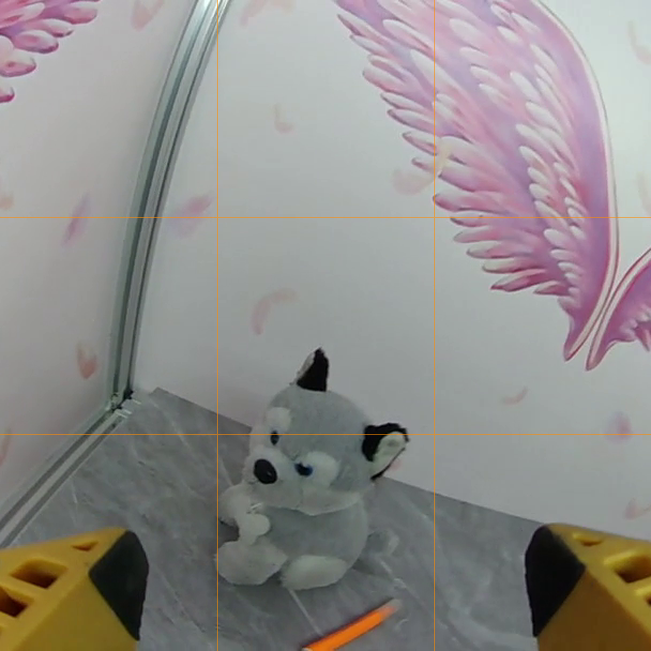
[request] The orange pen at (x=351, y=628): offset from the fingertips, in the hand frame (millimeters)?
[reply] The move that takes the tool tip to the orange pen at (x=351, y=628), in its own frame, is 12 millimeters to the right, 344 millimeters down and 141 millimeters forward.
